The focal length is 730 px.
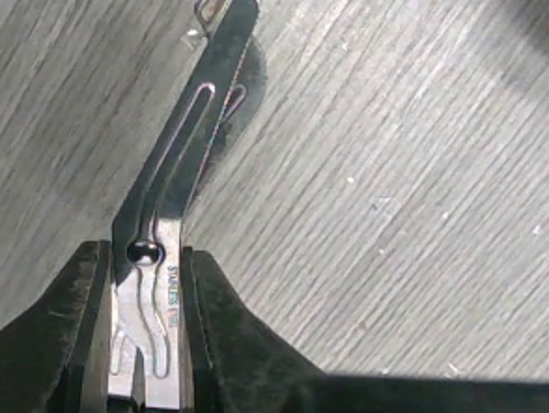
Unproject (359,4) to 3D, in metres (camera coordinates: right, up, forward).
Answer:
(0.019, 0.046, 0.171)

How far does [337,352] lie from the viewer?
0.664ft

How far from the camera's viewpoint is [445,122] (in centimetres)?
18.3

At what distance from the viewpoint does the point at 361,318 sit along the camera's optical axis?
0.200 metres

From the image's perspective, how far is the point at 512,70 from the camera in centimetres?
18.0

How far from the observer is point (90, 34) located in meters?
0.165

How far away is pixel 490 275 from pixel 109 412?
0.359 feet

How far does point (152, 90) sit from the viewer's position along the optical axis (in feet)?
0.564

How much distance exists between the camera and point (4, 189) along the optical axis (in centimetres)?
17.6

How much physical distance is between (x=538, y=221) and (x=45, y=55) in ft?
0.420

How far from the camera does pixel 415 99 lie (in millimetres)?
180

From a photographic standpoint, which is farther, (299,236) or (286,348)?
(299,236)

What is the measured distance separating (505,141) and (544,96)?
0.013 metres

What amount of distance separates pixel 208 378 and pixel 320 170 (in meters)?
0.108

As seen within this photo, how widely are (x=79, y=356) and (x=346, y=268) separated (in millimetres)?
114

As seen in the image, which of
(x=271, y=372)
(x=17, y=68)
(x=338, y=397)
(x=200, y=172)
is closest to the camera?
(x=338, y=397)

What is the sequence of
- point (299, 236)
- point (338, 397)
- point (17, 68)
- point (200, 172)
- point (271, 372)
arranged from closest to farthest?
point (338, 397) → point (271, 372) → point (200, 172) → point (17, 68) → point (299, 236)

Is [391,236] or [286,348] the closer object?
[286,348]

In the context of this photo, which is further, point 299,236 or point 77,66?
point 299,236

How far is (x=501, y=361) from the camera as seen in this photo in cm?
20.9

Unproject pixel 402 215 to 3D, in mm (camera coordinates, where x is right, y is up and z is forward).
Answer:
(31, -2, 191)

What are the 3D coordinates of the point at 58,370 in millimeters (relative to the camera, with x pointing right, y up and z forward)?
(-25, -19, 82)

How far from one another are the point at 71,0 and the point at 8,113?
0.103ft
